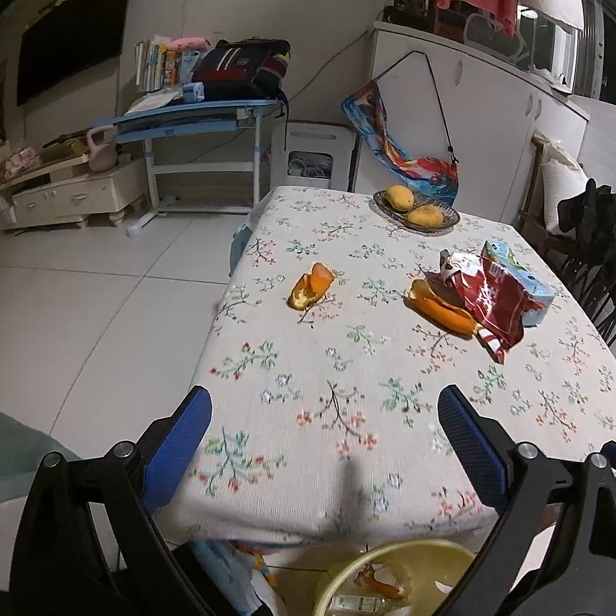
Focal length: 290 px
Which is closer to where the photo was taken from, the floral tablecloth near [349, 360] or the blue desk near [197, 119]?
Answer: the floral tablecloth
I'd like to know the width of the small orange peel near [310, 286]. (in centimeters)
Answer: around 2.6 cm
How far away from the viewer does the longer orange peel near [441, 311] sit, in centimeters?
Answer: around 26.2 cm
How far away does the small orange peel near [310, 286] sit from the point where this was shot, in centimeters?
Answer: around 26.2 cm
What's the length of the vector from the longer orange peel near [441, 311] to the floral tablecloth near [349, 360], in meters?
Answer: around 0.107 m
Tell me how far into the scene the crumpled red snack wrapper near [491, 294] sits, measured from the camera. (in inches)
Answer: around 11.0 in
